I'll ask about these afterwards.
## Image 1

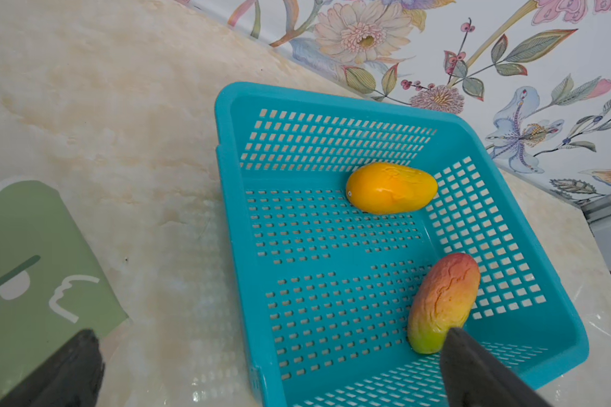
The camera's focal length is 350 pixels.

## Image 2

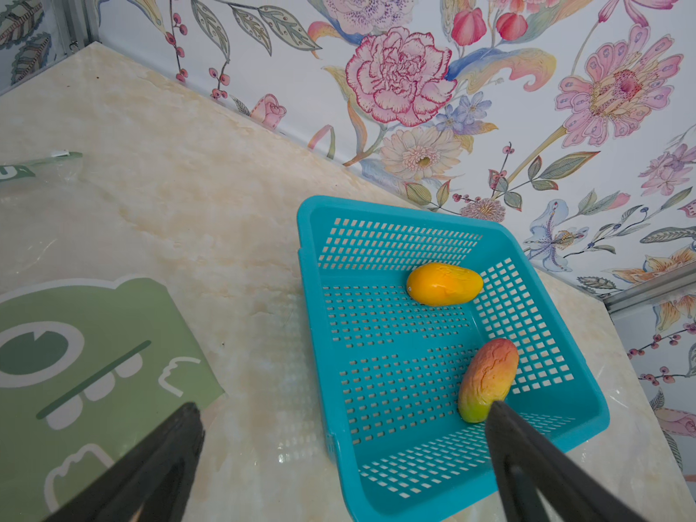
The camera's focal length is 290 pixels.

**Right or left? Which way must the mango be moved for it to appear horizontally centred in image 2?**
left

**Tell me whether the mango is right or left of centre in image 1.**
right

